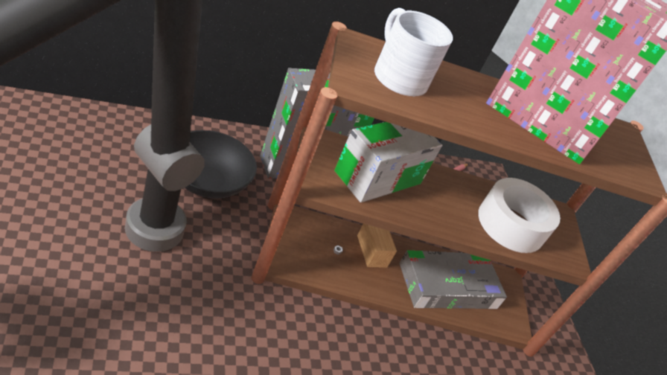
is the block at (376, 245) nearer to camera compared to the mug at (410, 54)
No.
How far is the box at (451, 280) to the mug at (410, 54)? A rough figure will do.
They're about 441 mm apart.
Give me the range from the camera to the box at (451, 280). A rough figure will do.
Estimated at 1105 mm.
